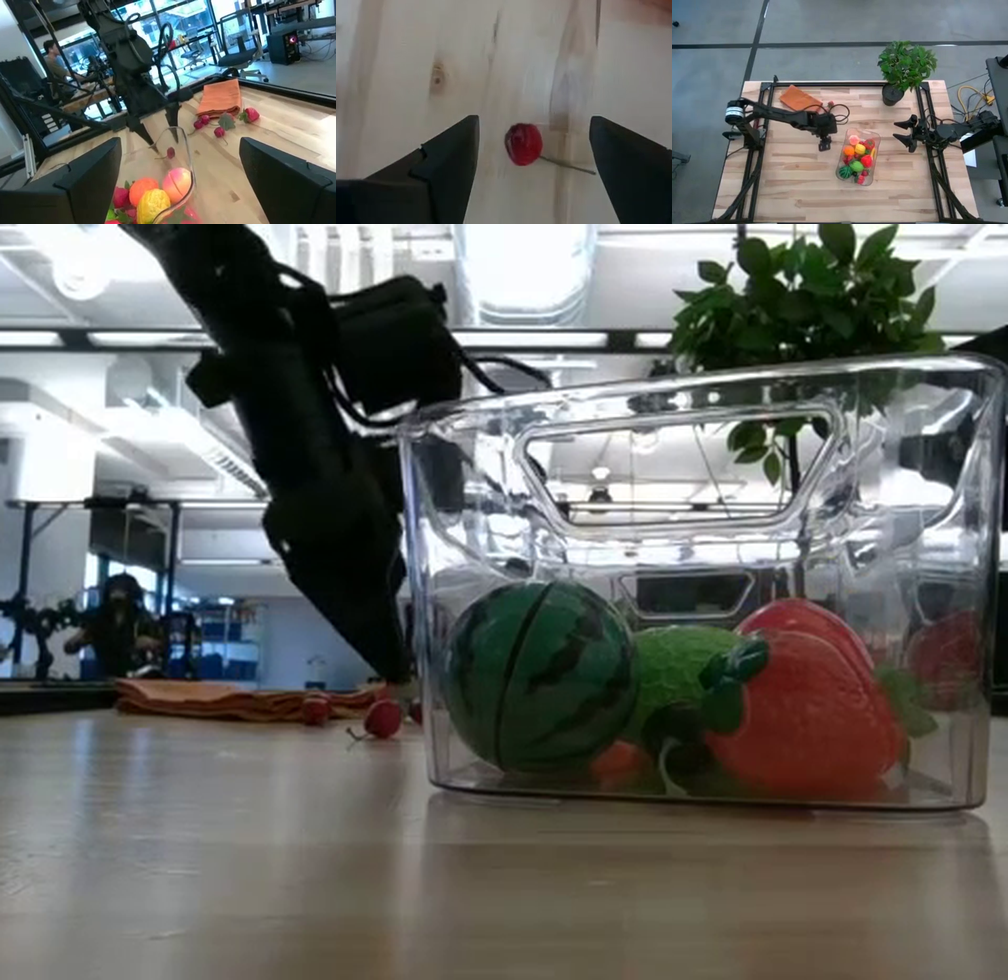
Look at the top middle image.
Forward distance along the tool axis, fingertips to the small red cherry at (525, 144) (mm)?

9

